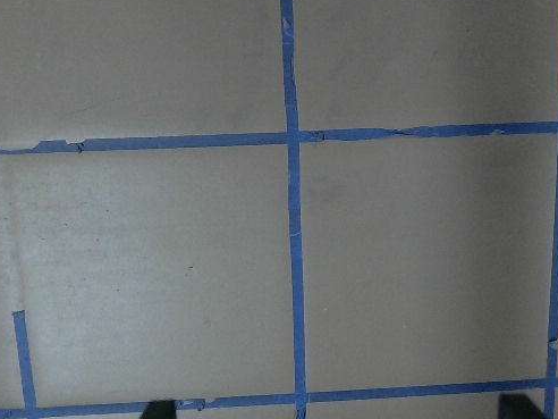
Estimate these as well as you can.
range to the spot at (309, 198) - 0.458 meters
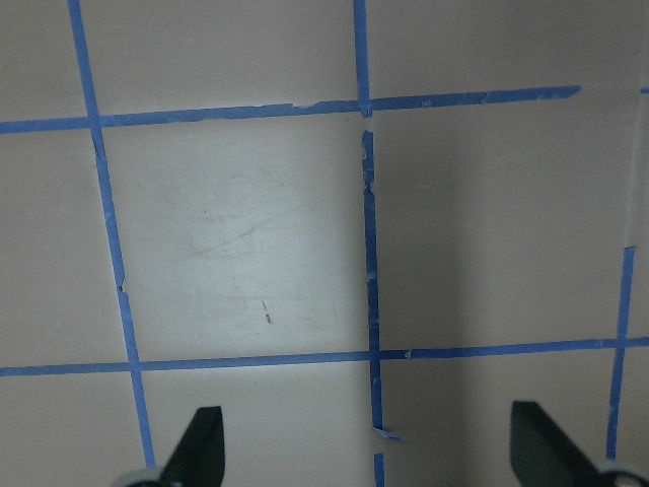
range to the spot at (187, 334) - 0.474 meters
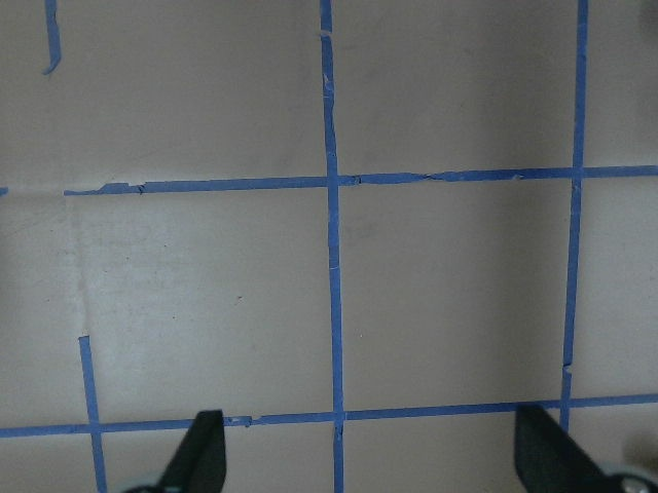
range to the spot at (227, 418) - 0.486 meters
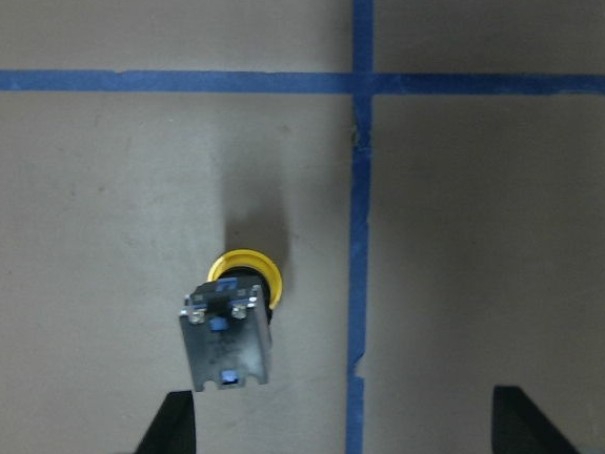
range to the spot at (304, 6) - 0.222 meters
